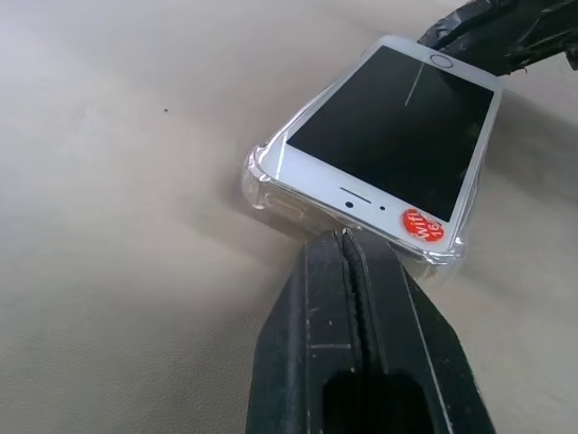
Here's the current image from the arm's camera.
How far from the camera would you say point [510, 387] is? approx. 9.5 cm
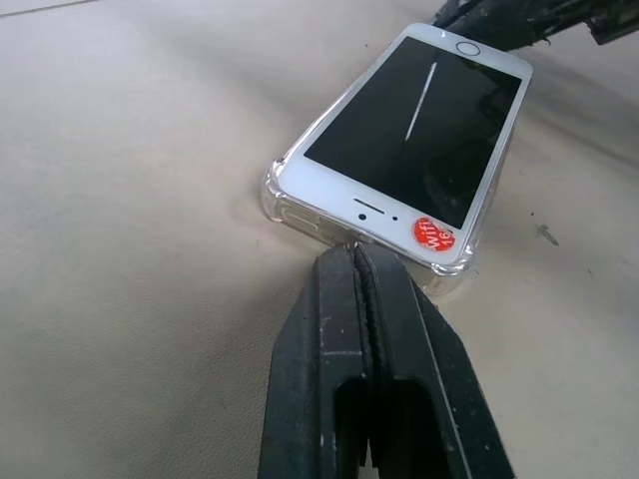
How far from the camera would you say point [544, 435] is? approx. 8.7 cm
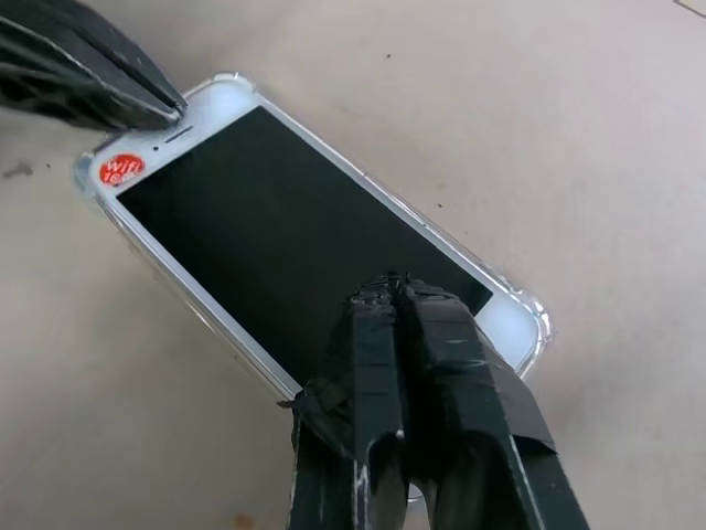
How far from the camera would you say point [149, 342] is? approx. 11.2 cm
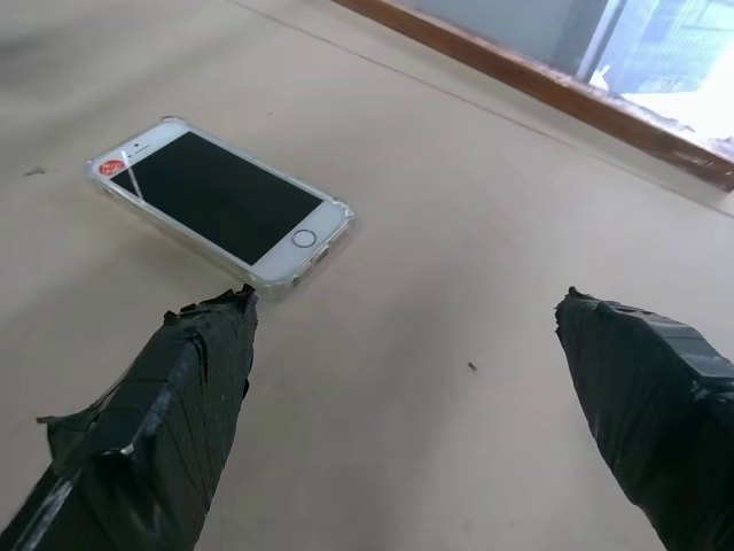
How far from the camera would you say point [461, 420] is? approx. 15.7 cm
